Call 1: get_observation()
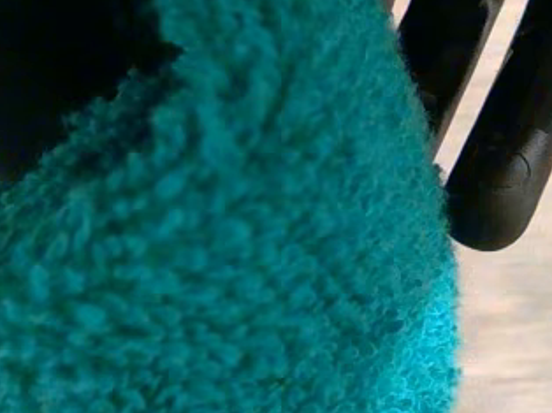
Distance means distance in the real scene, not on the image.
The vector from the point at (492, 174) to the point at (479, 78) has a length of 27 cm.
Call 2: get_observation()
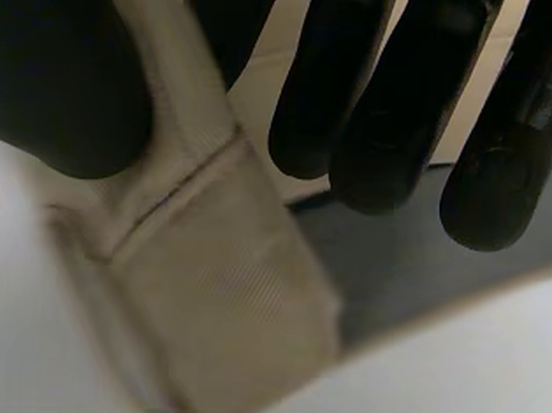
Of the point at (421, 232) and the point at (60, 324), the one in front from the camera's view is the point at (60, 324).
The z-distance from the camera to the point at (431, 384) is 19 cm.
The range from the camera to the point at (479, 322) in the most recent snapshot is 21 cm.
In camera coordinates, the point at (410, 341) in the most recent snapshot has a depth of 20 cm.
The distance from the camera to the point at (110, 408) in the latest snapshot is 18 cm.
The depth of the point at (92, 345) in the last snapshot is 18 cm.
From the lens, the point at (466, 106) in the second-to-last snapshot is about 50 cm away.
